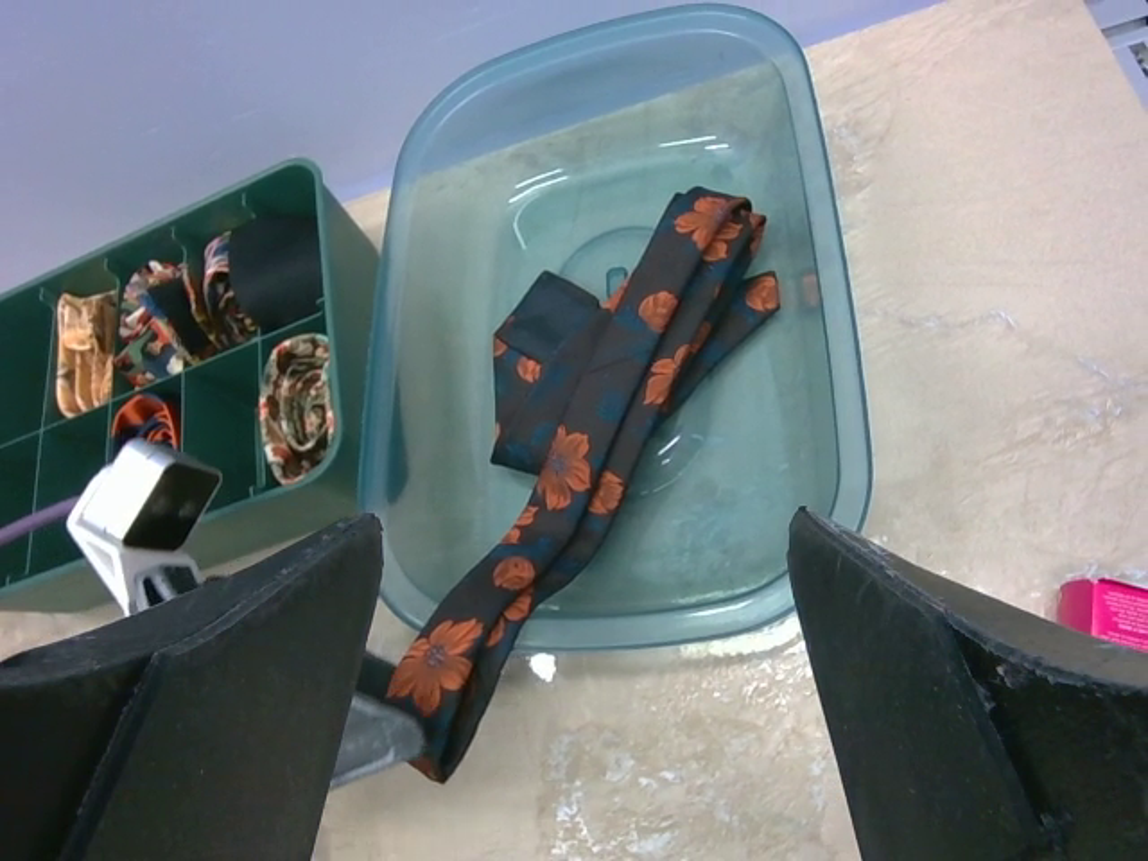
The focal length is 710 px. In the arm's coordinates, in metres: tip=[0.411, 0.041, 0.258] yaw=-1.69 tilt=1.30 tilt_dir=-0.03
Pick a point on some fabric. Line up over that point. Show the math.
Fabric: pixel (587, 375)
Spot straight below the gripper: (705, 633)
Gap right in the picture ≈ -0.059 m
Gap up in the picture ≈ 0.143 m
Picture right, in the arm's axes = (cos(yaw), sin(yaw)) = (cos(-1.69), sin(-1.69)) = (-0.119, -0.993)
Picture up, in the arm's axes = (-sin(yaw), cos(yaw)) = (0.993, -0.119)
Move = gap right · picture right + gap up · picture up = -0.059 · (-0.119, -0.993) + 0.143 · (0.993, -0.119) = (0.149, 0.042) m
Goal = tip + move = (0.411, 0.041) + (0.149, 0.042) = (0.560, 0.083) m
Length of the move = √(0.149² + 0.042²) = 0.155 m
Lined up already (within 0.02 m)? 0.155 ≥ 0.02, so no
